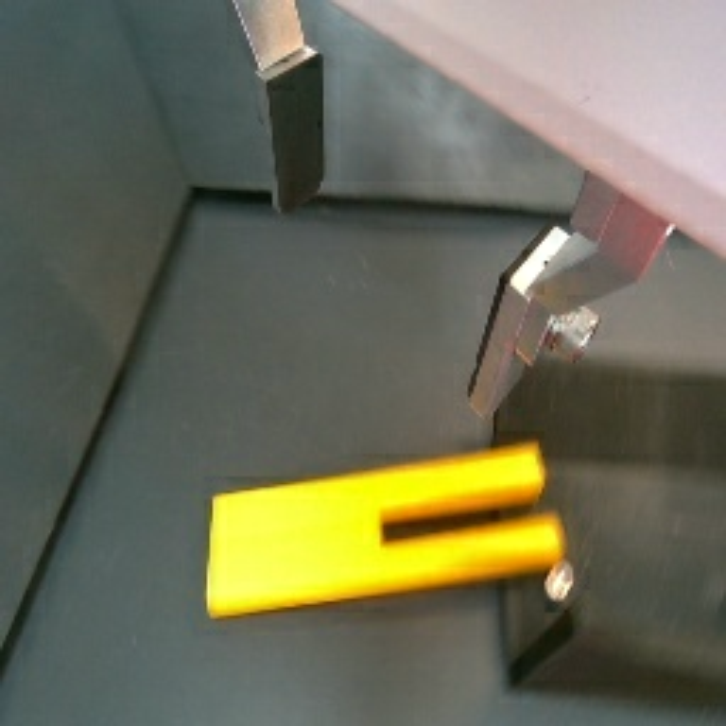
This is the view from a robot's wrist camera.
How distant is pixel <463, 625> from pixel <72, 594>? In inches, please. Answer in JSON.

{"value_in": 6.9}

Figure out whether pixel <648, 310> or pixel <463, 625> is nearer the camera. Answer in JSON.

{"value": "pixel <463, 625>"}

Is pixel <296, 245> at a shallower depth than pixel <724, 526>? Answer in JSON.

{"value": false}

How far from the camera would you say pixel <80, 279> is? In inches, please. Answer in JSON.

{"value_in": 9.6}

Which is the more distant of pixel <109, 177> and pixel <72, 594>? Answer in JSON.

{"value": "pixel <109, 177>"}

